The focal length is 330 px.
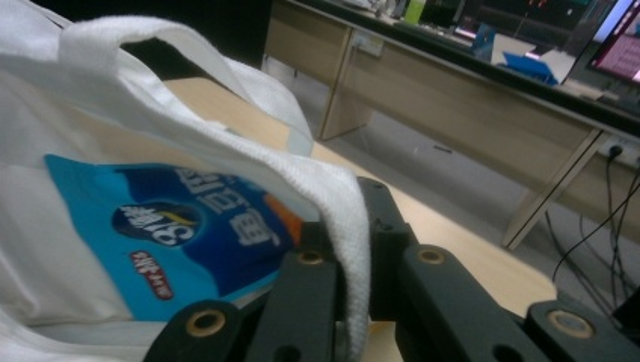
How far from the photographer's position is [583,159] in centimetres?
131.7

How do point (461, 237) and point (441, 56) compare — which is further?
point (441, 56)

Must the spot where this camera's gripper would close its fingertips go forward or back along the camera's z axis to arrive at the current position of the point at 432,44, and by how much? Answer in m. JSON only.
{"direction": "forward", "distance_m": 0.954}

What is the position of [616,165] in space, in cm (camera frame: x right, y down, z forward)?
(114.4, -6.0, 125.3)

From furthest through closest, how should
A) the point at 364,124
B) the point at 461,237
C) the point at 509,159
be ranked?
1. the point at 364,124
2. the point at 509,159
3. the point at 461,237

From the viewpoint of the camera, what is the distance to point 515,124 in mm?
1432

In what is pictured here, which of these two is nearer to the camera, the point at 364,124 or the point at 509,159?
the point at 509,159

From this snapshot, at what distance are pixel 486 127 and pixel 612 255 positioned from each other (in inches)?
41.89

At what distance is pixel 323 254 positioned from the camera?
7.4 centimetres

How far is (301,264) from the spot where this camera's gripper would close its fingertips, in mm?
46

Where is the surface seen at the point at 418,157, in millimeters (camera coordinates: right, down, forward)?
(681, -159, 2247)

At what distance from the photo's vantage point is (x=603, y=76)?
4.813 feet

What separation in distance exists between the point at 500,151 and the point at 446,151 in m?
0.930

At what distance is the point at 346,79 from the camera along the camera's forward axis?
6.077 ft

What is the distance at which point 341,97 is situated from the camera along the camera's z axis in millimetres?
1953

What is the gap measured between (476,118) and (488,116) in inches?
2.01

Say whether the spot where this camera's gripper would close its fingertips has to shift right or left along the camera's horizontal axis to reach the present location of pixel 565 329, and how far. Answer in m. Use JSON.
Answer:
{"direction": "right", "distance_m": 0.032}

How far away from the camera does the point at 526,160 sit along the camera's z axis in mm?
1461

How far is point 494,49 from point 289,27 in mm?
1154

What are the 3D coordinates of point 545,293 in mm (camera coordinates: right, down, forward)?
(316, 158, 455)

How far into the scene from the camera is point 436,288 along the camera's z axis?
61mm

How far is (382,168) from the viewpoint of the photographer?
6.565 ft

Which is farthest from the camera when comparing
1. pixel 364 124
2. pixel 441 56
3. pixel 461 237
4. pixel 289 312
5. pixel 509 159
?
pixel 364 124

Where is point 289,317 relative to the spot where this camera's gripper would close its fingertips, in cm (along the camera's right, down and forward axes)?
(-1.4, 1.6, -5.8)

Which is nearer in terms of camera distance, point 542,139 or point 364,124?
point 542,139

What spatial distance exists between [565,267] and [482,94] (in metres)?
0.947

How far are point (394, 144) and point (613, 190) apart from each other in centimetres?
124.1
